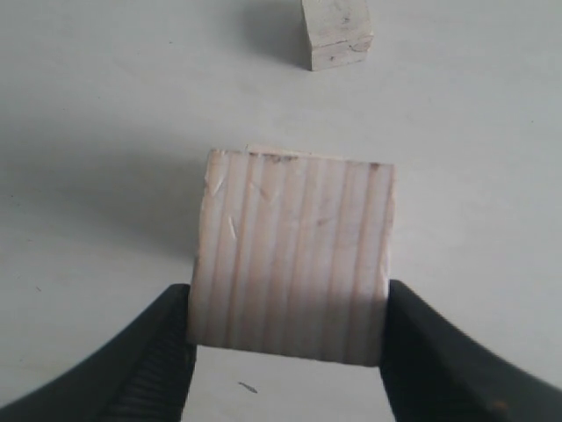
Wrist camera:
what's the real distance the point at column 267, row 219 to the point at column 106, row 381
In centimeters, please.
5 centimeters
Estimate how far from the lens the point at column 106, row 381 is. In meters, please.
0.07 meters
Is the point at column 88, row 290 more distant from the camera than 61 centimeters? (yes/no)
No
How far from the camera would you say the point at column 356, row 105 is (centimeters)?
31 centimeters
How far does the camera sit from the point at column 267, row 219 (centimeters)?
10 centimeters
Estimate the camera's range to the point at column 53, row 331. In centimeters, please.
31 centimeters
